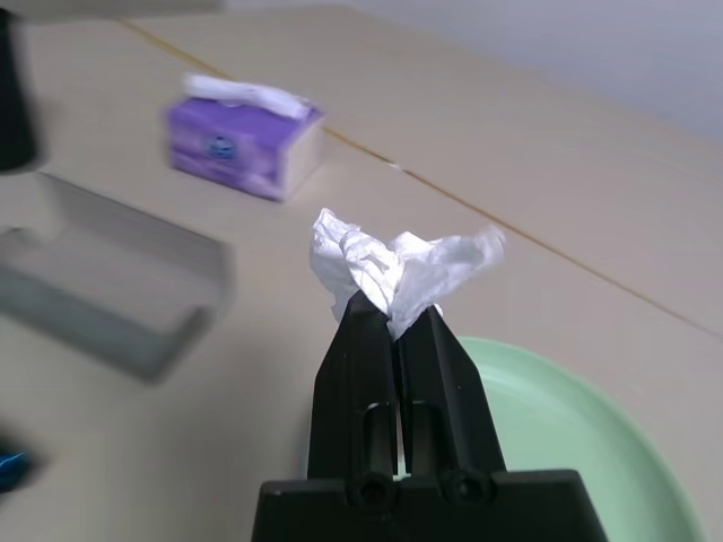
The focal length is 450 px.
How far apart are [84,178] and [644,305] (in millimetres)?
522

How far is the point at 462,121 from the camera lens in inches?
26.26

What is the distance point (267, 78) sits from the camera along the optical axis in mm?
622

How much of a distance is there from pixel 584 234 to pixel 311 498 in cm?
51.1

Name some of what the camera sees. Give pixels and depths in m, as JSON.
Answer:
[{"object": "crumpled white tissue", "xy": [392, 264], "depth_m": 0.123}]

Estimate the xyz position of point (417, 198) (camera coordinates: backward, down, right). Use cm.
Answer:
(-47.2, -7.8, 6.6)

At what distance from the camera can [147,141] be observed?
1.435 ft

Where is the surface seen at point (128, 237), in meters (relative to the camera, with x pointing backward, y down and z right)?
(-0.335, -0.026, -0.172)

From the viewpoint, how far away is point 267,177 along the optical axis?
0.392 metres

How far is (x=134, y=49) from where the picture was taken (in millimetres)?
601

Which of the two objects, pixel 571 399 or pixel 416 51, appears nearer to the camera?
pixel 571 399

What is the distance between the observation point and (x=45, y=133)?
1.352ft

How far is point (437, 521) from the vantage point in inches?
2.38

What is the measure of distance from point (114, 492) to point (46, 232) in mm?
206

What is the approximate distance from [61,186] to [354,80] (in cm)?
46.9

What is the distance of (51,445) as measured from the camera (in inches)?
8.65

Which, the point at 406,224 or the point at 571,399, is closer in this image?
the point at 571,399

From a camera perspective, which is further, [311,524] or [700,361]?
[700,361]
